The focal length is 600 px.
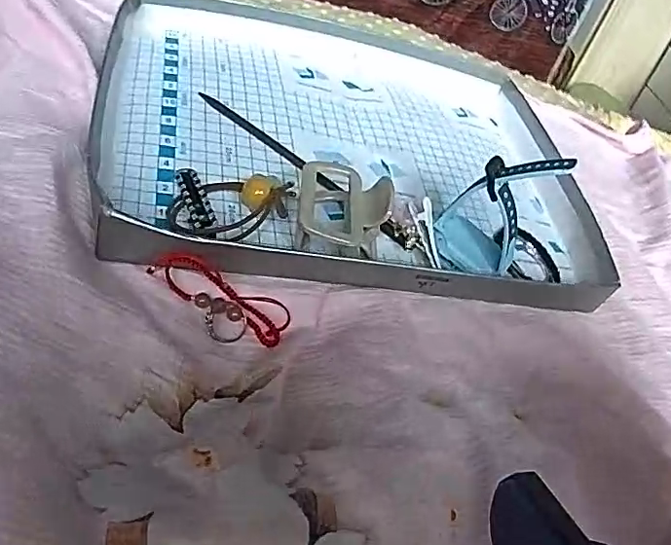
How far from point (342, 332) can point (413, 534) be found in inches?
4.69

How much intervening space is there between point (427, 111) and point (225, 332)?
0.288 meters

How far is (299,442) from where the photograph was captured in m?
0.234

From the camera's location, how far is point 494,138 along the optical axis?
502 mm

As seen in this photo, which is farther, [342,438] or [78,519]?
[342,438]

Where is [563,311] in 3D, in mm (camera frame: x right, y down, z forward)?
(158, 25, 392)

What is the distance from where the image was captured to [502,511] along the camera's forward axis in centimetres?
10.5

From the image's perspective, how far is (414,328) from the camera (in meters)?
0.328

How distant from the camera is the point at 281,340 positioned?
291mm

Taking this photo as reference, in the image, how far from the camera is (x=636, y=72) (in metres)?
1.313

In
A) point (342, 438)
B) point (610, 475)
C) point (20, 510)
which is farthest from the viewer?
point (610, 475)

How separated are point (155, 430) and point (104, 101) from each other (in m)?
0.202

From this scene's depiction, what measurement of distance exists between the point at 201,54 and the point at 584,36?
115.3cm

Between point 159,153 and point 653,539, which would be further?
point 159,153

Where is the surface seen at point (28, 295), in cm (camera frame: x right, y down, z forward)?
(-12.6, 0.9, 22.4)

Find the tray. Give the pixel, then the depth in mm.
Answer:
(330,34), 467 mm

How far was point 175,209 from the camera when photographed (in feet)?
1.041

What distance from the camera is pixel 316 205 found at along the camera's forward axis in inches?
13.04
